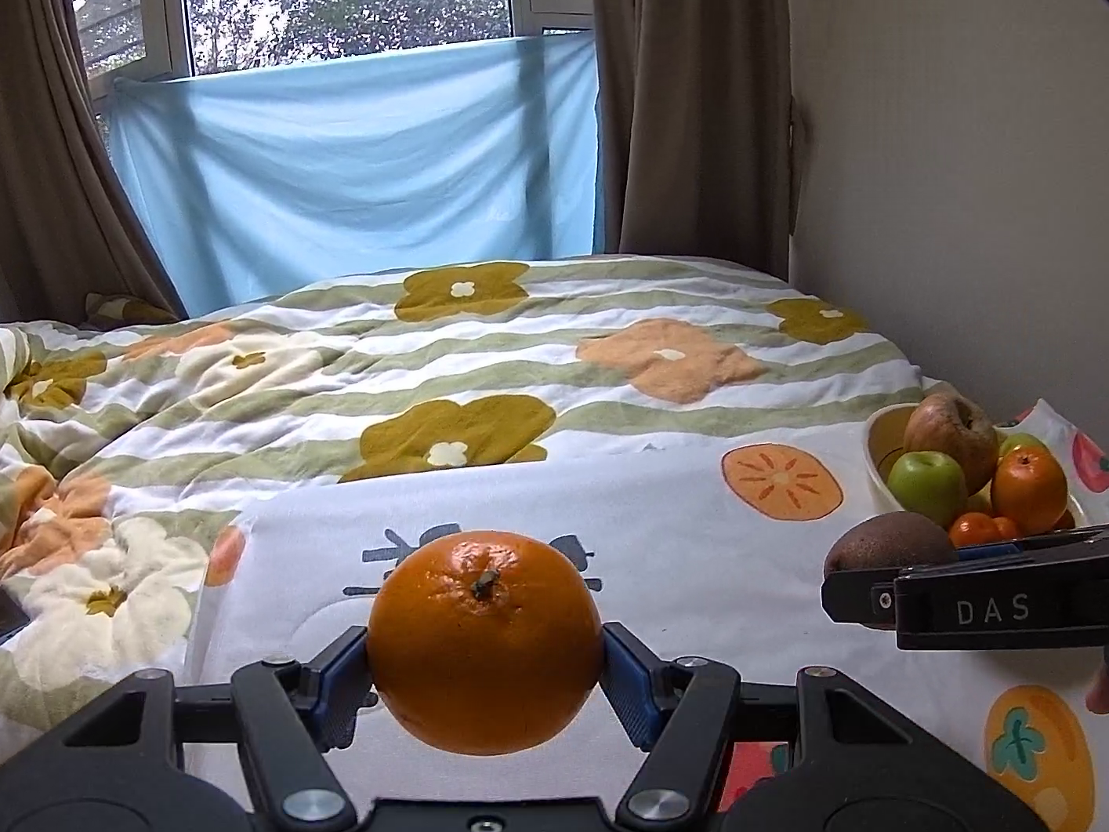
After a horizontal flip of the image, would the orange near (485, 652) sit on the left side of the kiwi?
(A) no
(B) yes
A
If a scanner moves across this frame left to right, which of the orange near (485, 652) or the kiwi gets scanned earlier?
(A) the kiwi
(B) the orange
B
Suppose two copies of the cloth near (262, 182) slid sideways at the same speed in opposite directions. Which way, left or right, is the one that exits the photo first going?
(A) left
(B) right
A
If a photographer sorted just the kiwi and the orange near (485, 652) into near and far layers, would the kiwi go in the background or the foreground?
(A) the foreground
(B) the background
B
